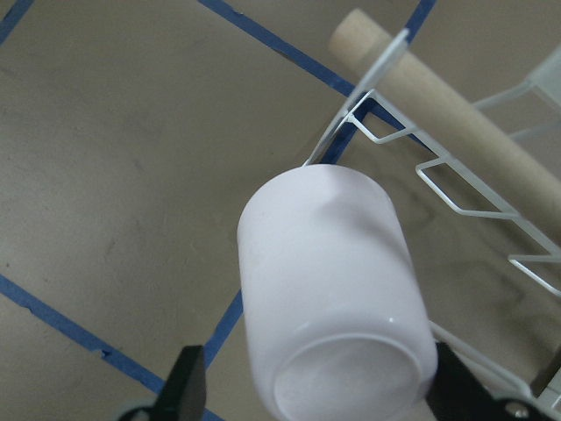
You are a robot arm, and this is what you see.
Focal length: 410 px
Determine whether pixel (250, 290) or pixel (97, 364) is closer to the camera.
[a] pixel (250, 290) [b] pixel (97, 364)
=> [a]
